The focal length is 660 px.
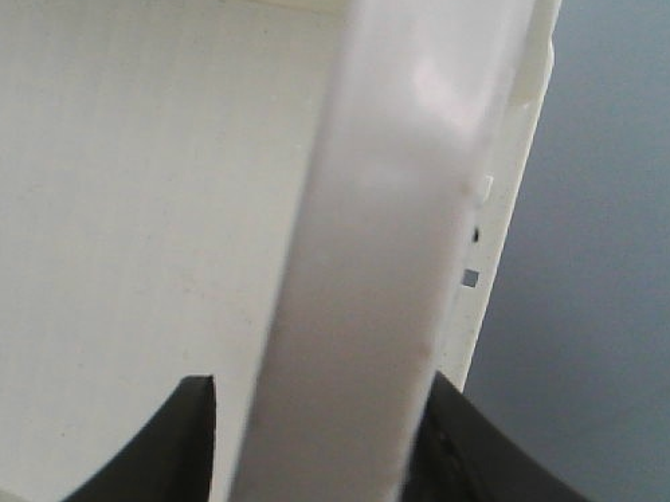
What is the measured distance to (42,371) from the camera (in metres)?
0.323

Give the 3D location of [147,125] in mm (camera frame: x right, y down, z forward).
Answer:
(-87, -58, 306)

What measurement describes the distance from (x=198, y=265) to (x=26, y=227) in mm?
94

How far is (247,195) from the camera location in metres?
0.295

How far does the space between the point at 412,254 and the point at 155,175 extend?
25.3 cm

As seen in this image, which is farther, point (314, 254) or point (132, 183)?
point (132, 183)

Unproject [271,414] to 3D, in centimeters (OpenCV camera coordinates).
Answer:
(-0.7, 1.8, 7.5)

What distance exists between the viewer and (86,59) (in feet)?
1.026

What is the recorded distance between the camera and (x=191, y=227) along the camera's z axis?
30.3 cm

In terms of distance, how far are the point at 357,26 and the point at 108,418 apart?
28.5 centimetres

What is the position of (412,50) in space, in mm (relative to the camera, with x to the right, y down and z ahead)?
(8, -21, 70)

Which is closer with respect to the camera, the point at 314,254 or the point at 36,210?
the point at 314,254

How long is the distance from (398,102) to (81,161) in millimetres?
277

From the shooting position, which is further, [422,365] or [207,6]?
[207,6]

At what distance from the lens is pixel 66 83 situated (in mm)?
316

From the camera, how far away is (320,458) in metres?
0.076

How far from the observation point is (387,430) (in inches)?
3.09

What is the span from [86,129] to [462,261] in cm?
28.0

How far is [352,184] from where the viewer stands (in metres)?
0.073

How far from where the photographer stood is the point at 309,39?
0.922 feet

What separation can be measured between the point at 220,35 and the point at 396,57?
24.3 cm
